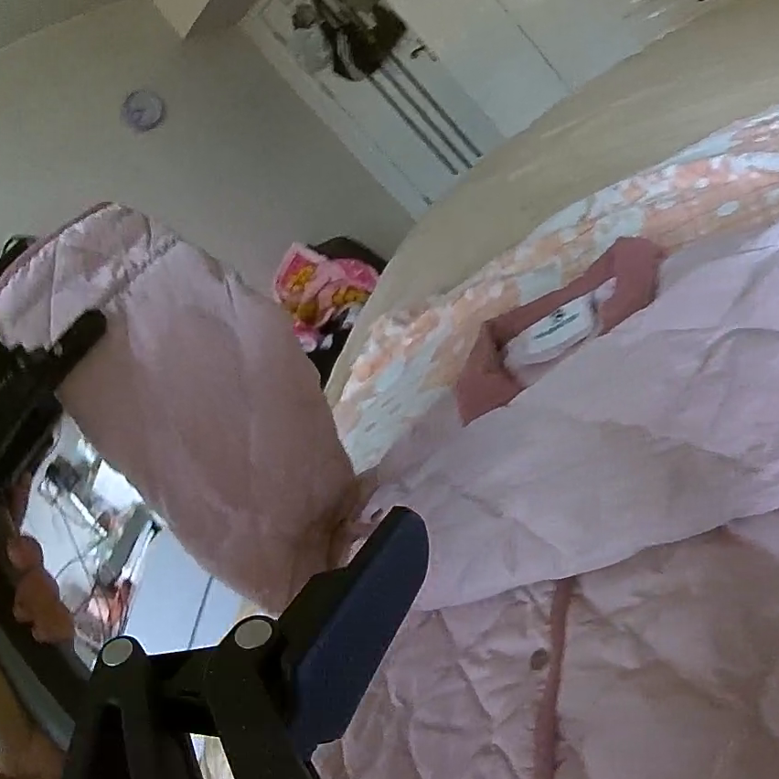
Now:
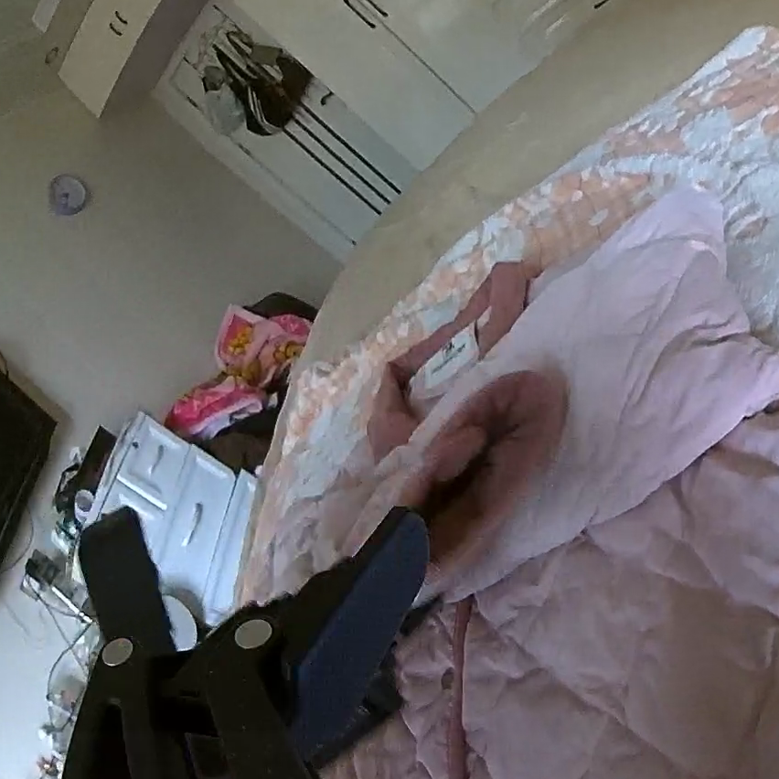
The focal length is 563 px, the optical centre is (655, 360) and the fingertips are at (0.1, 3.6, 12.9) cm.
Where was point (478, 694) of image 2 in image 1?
[581, 681]
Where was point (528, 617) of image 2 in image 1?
[651, 605]
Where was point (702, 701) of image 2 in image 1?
out of view
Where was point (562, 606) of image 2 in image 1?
[697, 597]
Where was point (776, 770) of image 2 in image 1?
out of view
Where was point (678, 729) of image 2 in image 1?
out of view
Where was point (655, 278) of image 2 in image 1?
out of view
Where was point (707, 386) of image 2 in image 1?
out of view
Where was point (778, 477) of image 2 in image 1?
out of view
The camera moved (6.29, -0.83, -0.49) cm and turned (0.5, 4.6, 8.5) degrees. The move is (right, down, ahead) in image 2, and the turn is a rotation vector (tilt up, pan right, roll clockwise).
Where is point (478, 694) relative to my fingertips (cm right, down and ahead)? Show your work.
Same point in image 1: (581, 681)
Lens distortion: too large to triangulate
Depth by eye ≈ 25.7 cm
Right of the camera ≈ -9.6 cm
Down from the camera ≈ 18.3 cm
From the fingertips = (right, down, depth) − fingertips = (-9.6, 18.3, 25.7) − (0.1, 3.6, 12.9) = (-9.7, 14.7, 12.8) cm
Between the fingers? no
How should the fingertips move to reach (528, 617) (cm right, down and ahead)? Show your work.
Same point in image 1: (651, 605)
Lens distortion: too large to triangulate
Depth by eye ≈ 27.3 cm
Right of the camera ≈ -6.7 cm
Down from the camera ≈ 13.7 cm
From the fingertips = (right, down, depth) − fingertips = (-6.7, 13.7, 27.3) − (0.1, 3.6, 12.9) = (-6.8, 10.1, 14.4) cm
Between the fingers? no
